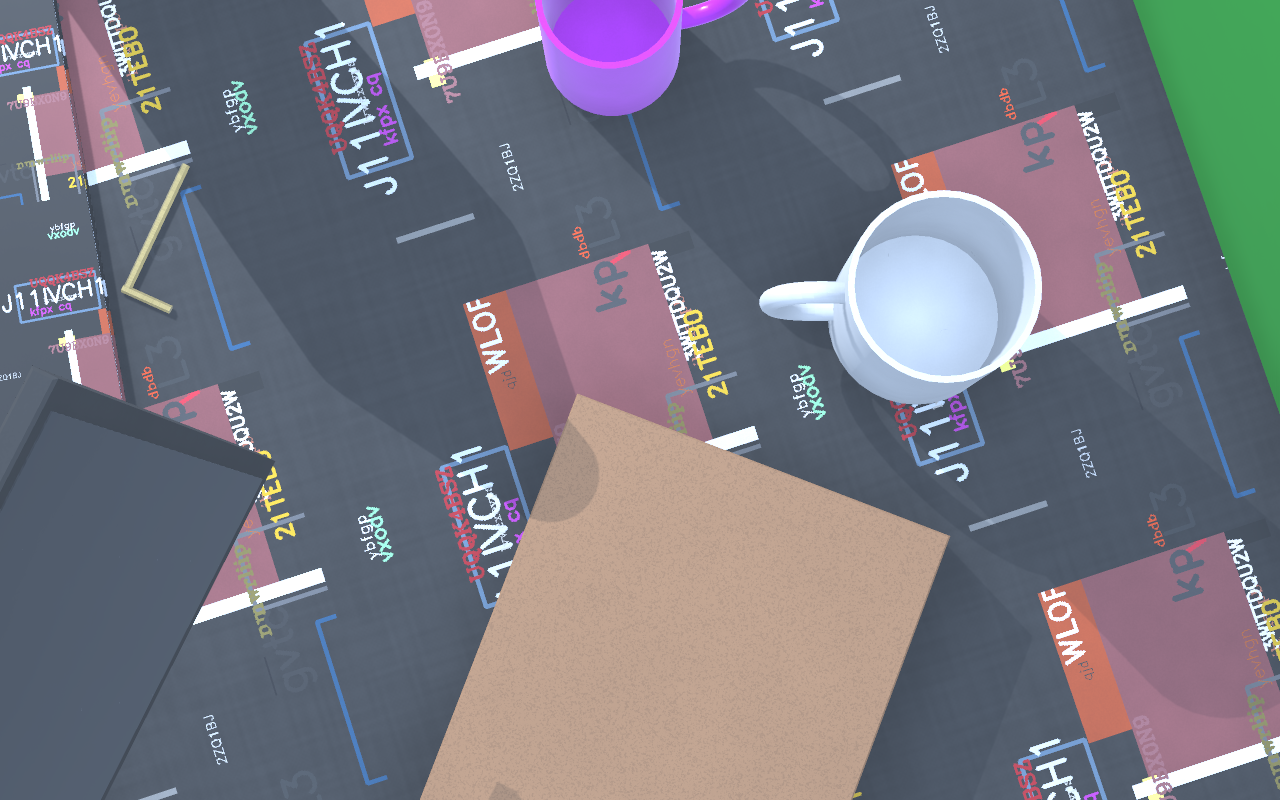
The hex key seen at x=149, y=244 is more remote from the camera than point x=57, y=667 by 35 centimeters.
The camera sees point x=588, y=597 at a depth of 108 centimeters.
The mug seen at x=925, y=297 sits 112 centimeters from the camera.
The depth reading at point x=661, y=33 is 113 centimeters.
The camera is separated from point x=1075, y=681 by 111 centimeters.
